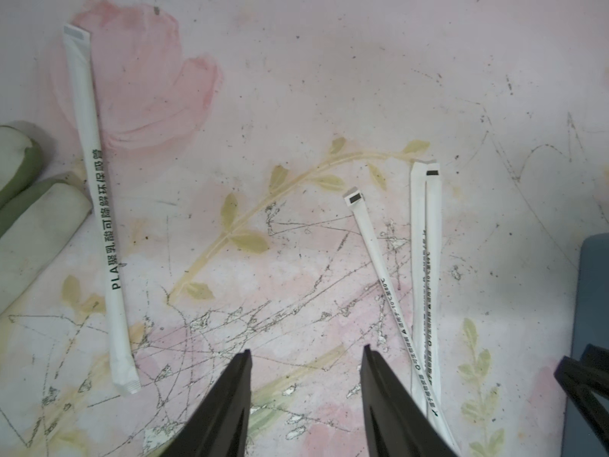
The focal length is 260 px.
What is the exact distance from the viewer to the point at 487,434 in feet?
0.76

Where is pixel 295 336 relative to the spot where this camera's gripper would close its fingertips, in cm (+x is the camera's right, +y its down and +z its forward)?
(-0.8, 3.0, 10.6)

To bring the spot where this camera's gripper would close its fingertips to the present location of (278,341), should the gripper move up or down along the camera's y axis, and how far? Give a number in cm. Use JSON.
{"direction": "down", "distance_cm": 3.3}

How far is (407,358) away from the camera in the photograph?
0.22 metres

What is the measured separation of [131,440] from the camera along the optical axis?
0.590 feet

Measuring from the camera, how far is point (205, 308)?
19.1 centimetres

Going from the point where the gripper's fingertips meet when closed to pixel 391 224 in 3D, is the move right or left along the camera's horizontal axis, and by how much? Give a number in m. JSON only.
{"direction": "right", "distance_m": 0.074}

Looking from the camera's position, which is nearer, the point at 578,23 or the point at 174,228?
the point at 174,228

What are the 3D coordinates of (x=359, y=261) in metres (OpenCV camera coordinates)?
(0.047, 0.025, 0.215)

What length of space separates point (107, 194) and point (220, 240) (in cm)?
8.3

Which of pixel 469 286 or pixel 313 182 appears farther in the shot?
pixel 469 286

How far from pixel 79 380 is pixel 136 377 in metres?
0.04

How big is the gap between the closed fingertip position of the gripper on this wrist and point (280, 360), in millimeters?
115

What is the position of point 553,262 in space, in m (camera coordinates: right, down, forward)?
(0.249, 0.032, 0.252)

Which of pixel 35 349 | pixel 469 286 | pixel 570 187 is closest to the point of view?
pixel 35 349

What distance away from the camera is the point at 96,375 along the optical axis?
0.18 meters

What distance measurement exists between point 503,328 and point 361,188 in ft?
0.60

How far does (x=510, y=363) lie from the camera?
23.8cm

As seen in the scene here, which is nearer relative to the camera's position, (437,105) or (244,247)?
(244,247)

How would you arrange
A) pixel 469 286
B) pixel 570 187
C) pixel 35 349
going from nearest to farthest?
pixel 35 349 < pixel 469 286 < pixel 570 187

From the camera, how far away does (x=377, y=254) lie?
21.1 cm

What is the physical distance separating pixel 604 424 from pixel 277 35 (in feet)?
1.07

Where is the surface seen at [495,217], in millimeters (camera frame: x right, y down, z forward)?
(183, -10, 242)

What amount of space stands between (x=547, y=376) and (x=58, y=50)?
483 mm

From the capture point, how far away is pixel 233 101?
201 mm

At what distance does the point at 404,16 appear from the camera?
234mm
